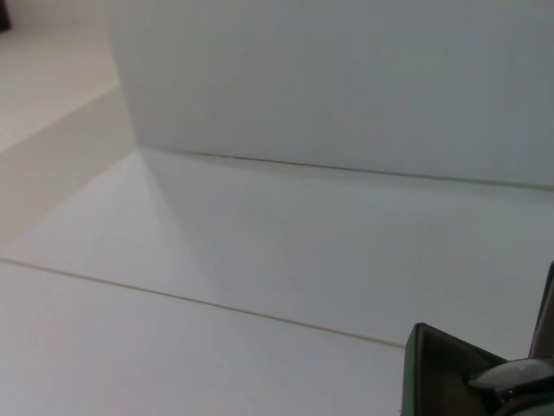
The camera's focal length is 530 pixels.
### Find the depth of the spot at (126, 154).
96.1cm

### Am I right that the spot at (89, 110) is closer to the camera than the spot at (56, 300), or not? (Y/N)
N

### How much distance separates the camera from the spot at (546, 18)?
62.7cm

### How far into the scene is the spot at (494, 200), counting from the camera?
74.1cm

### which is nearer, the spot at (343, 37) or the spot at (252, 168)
the spot at (343, 37)

